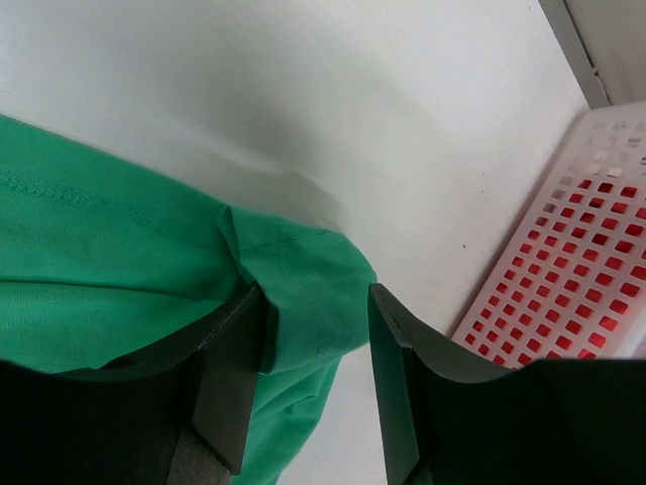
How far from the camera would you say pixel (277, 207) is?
Roughly 175 millimeters.
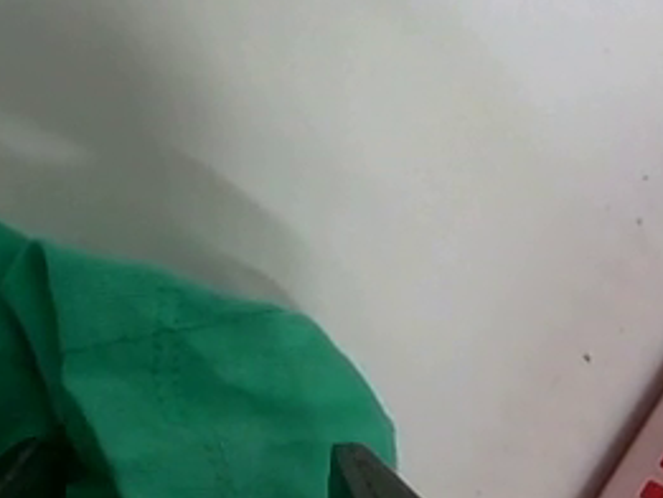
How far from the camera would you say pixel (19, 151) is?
Roughly 149 millimeters.
